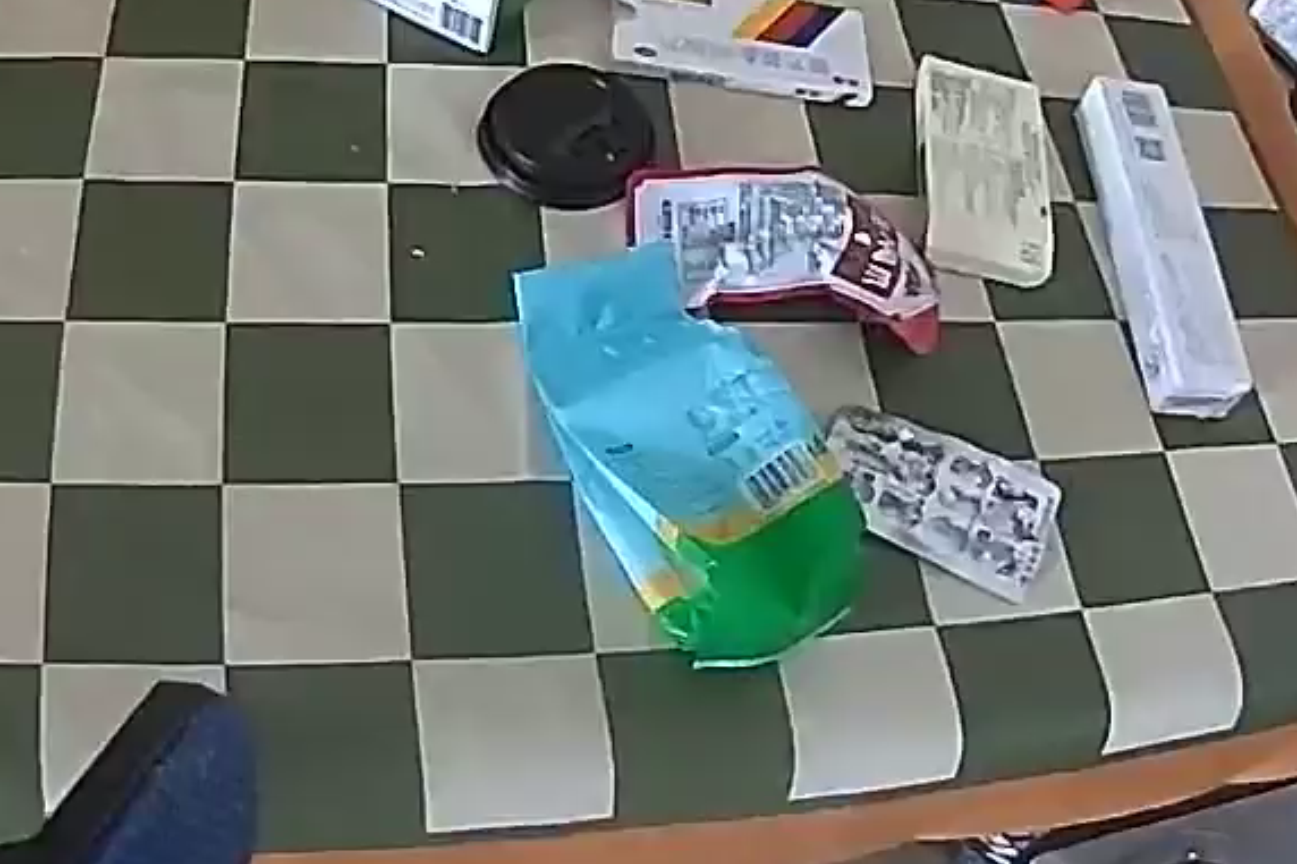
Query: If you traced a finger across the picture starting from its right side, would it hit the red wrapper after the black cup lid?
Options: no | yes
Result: no
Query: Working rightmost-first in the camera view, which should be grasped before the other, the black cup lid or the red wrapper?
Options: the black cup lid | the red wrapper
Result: the red wrapper
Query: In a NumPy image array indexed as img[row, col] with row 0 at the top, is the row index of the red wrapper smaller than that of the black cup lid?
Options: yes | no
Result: no
